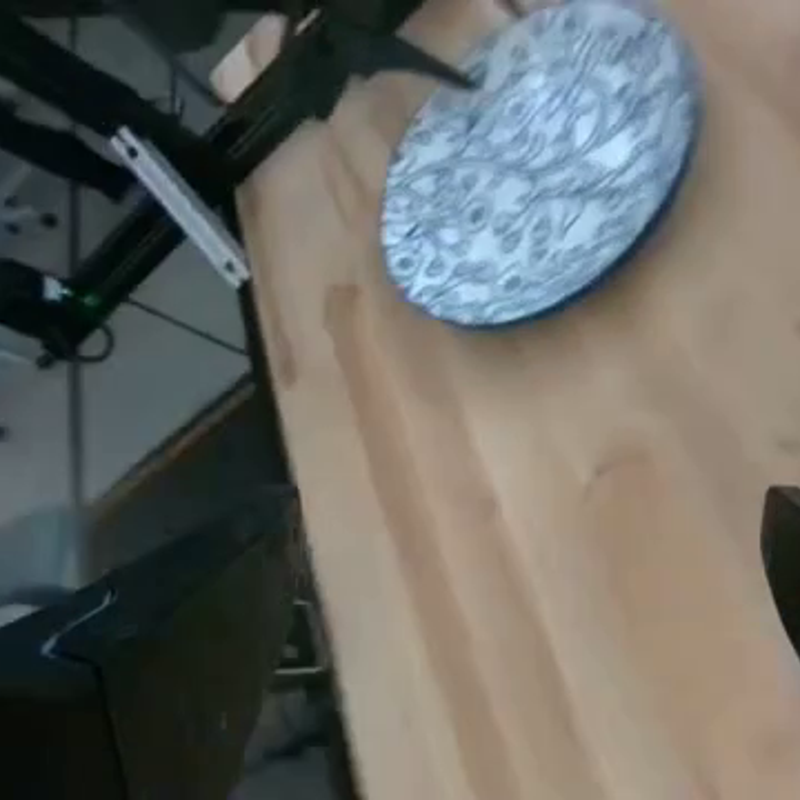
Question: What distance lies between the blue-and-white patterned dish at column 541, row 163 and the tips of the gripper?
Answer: About 14.0 inches

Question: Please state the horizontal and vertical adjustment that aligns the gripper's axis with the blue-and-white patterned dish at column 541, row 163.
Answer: 0.8 inches right; 1.3 inches up

